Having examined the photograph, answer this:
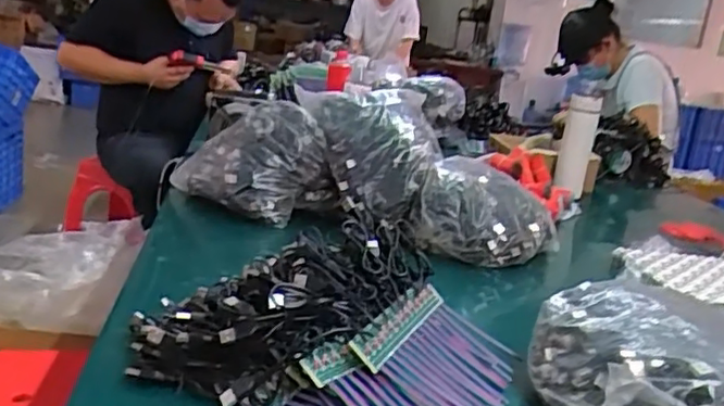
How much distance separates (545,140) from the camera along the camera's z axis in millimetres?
1656

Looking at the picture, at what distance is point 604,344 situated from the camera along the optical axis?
0.563 m

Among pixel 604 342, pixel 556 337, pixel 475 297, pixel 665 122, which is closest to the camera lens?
pixel 604 342

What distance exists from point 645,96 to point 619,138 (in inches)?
30.09

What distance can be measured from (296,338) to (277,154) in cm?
52.4

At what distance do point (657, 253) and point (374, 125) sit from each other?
1.625 feet

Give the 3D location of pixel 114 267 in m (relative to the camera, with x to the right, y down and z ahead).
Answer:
(-0.558, 0.146, 1.553)

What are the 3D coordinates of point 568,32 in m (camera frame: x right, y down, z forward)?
(0.741, -0.616, 2.476)

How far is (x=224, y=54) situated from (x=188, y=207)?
1.235 meters

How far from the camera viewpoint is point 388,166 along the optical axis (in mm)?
1042

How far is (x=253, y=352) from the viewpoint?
0.570m

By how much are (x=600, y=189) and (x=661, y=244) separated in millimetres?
679

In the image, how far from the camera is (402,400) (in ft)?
1.867

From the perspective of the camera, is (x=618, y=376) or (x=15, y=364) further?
(x=15, y=364)

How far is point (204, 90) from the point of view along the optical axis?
225.4cm

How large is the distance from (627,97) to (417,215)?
173.6 cm

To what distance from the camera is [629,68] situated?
2.356 metres

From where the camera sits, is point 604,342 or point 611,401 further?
point 604,342

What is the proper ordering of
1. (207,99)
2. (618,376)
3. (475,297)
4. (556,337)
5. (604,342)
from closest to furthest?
1. (618,376)
2. (604,342)
3. (556,337)
4. (475,297)
5. (207,99)

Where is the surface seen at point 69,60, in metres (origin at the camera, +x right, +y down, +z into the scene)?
(-0.951, -0.464, 2.235)

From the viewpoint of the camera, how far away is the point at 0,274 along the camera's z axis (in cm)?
147.1

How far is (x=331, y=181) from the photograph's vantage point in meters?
1.075

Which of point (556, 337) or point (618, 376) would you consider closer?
point (618, 376)
